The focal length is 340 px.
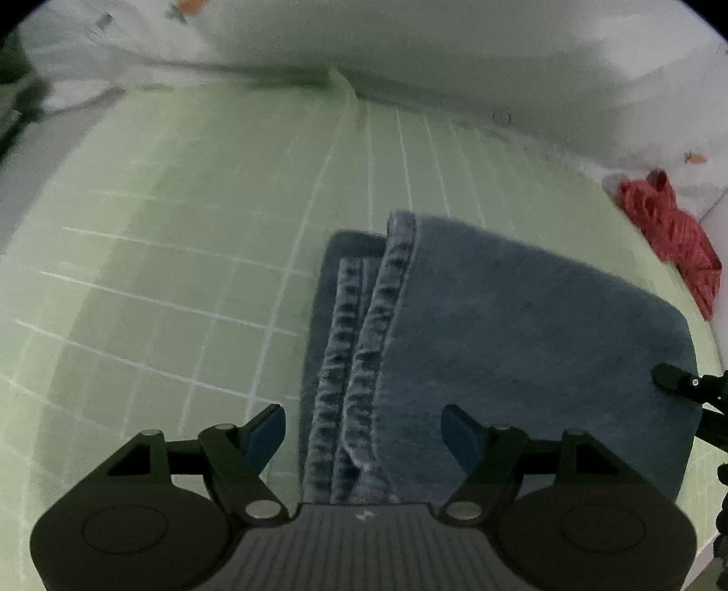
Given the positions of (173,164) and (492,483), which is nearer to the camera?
(492,483)

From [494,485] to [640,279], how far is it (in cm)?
47.0

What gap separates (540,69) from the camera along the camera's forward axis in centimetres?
28.8

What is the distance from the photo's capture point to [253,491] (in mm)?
65

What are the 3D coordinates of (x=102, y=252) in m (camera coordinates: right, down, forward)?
(-0.204, -0.057, 0.197)

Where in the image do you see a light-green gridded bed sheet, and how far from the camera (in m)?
(159,273), 0.204 m

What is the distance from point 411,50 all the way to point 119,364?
1.380 ft

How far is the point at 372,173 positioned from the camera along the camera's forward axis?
296 millimetres

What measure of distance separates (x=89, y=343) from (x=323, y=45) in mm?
382

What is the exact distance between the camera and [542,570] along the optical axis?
0.039 metres

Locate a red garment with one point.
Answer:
(669, 232)

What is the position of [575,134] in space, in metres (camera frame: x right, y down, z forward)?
(0.315, -0.291, 0.378)

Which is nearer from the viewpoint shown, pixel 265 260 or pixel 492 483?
pixel 492 483

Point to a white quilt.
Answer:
[455, 55]

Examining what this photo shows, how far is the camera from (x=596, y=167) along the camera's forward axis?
16.76 inches

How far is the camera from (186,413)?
0.172 meters

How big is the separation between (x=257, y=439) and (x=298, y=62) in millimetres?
420

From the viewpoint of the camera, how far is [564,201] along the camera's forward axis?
0.379 meters

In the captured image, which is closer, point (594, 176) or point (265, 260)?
point (265, 260)

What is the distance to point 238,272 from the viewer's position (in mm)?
219
